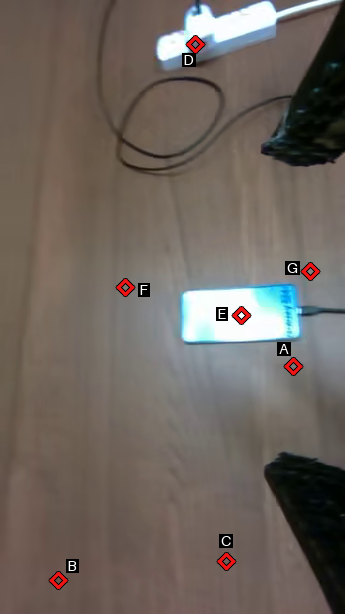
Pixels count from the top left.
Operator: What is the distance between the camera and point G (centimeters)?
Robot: 42.9 centimeters
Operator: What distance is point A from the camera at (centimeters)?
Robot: 40.6 centimeters
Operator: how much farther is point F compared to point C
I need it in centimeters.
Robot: 12.8 centimeters
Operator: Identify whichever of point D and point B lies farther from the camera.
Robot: point D
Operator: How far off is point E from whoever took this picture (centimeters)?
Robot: 43.3 centimeters
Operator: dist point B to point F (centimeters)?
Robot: 42.0 centimeters
